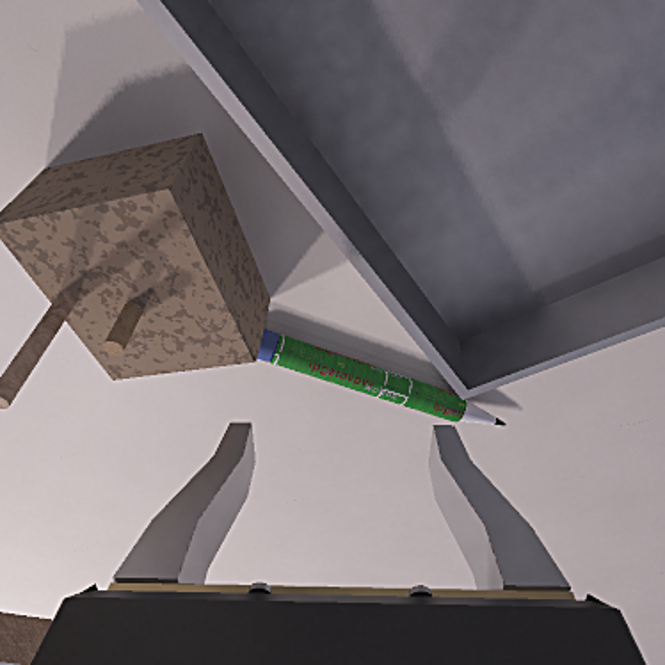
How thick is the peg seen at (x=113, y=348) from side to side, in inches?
0.3 inches.

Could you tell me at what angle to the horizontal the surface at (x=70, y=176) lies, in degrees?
90 deg.

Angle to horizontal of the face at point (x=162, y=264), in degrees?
0 deg.

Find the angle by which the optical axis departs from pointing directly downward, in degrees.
43 deg.

